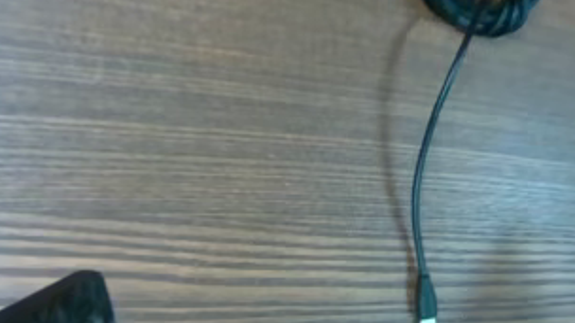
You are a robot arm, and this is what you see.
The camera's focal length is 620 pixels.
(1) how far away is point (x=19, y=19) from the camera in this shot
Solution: 10.0in
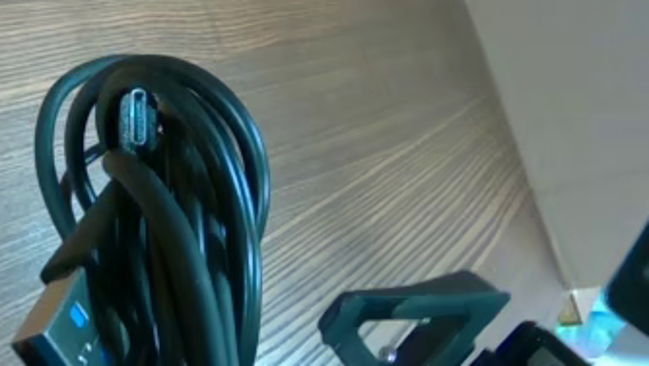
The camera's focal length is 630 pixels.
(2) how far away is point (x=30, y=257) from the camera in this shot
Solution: 10.6in
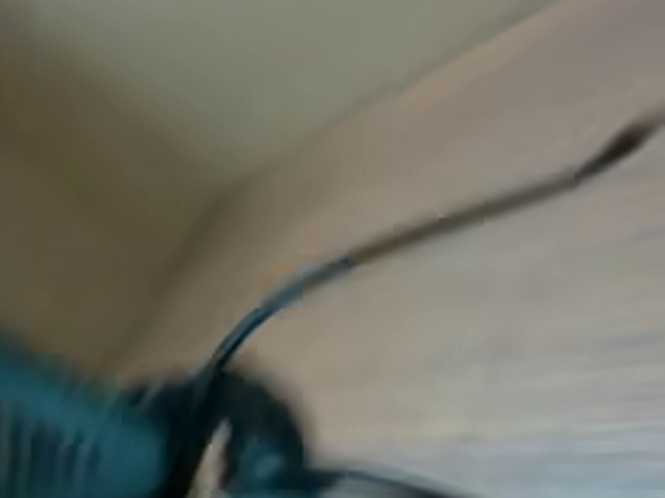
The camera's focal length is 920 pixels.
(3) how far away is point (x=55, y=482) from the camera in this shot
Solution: 8.0in
